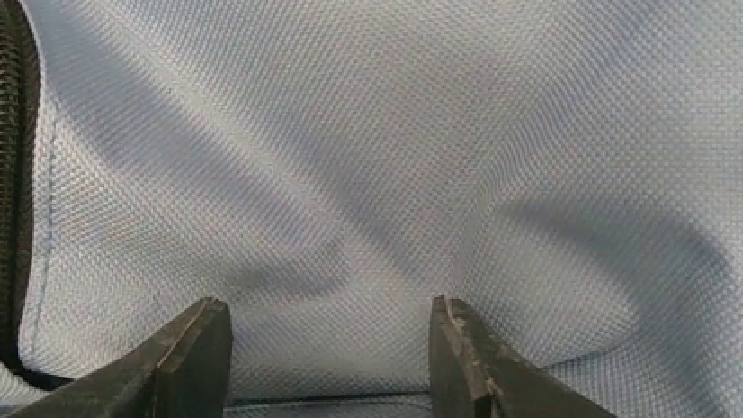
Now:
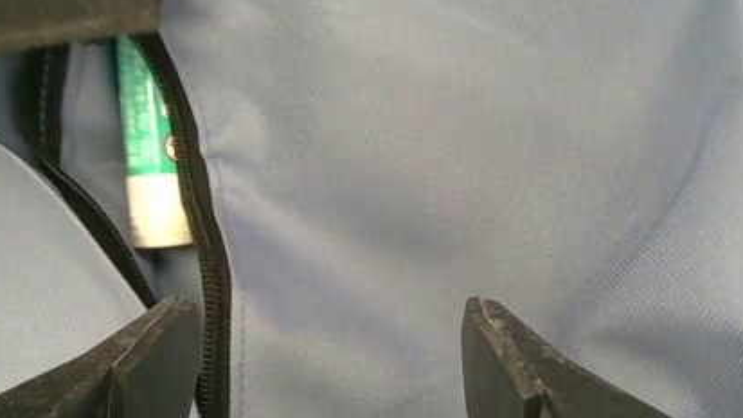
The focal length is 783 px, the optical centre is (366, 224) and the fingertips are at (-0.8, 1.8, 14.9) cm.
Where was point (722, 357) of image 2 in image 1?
[664, 255]
